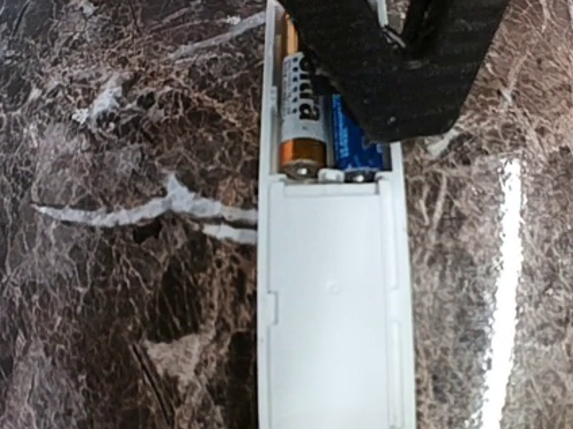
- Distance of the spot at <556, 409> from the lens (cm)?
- The spot at <556, 409> lies at roughly 9.1cm from the camera.
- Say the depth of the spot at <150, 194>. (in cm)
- The spot at <150, 194> appears at a camera distance of 12.1cm.
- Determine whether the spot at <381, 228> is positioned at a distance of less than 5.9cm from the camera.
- no
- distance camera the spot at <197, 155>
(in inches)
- Measured from the camera, the spot at <197, 155> is 4.8in away.
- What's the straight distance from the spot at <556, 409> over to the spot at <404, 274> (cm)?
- The estimated distance from the spot at <404, 274> to the spot at <556, 409> is 5.5cm.
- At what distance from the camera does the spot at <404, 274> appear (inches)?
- The spot at <404, 274> sits 3.3in from the camera.
